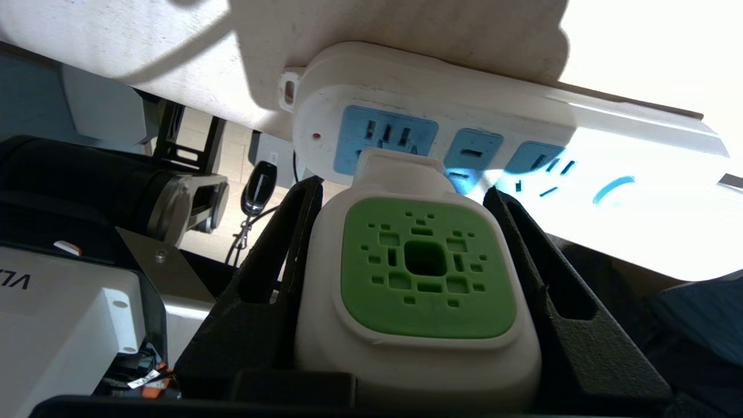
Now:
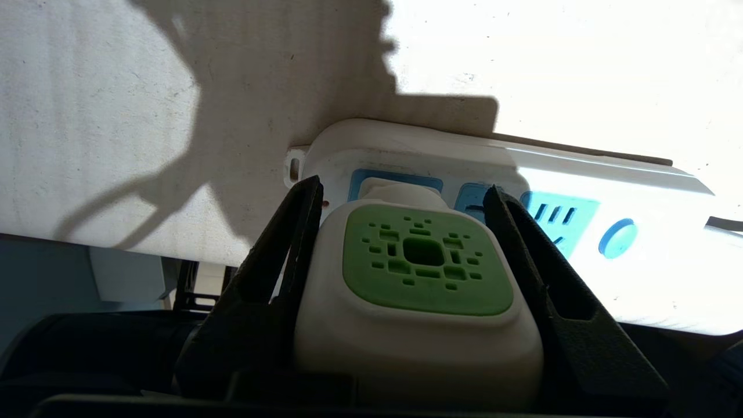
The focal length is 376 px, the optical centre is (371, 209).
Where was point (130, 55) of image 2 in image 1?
out of view
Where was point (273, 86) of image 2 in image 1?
out of view
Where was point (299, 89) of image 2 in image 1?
out of view
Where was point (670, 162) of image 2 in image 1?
[700, 116]
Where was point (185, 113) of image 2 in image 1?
out of view
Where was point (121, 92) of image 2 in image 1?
out of view
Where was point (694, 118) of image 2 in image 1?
out of view
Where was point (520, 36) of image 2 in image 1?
out of view
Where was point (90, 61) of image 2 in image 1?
out of view
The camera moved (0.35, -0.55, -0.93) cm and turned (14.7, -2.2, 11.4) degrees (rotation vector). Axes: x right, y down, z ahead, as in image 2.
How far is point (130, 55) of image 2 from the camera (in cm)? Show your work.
Match in image 1: out of view, so can't triangulate
Depth by eye ≈ 14.6 cm
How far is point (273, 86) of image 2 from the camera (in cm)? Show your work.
Match in image 1: out of view, so can't triangulate
Depth by eye ≈ 15.4 cm
